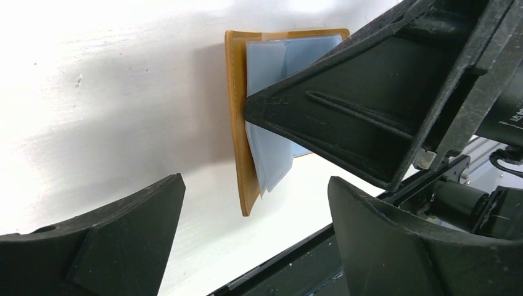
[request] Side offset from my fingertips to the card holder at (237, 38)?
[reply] Left by 1.0 cm.
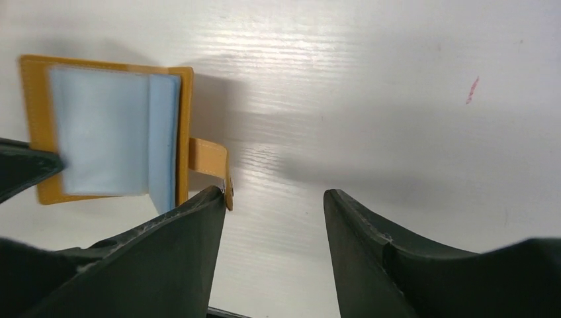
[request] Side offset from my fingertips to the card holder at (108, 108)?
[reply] Left by 11.0 cm.
